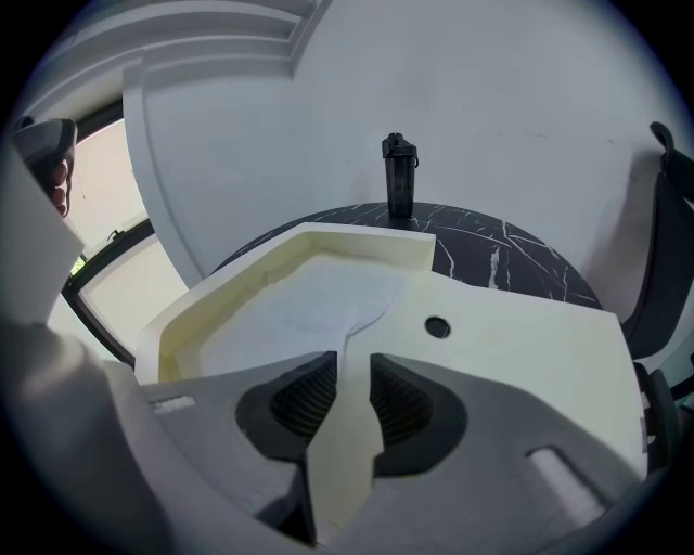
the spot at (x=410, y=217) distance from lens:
0.44 m
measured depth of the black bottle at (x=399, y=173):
0.37 m
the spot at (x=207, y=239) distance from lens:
0.83 m
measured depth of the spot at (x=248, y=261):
0.21 m
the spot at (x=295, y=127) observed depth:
0.88 m
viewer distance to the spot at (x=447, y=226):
0.37 m
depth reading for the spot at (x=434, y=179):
0.60 m
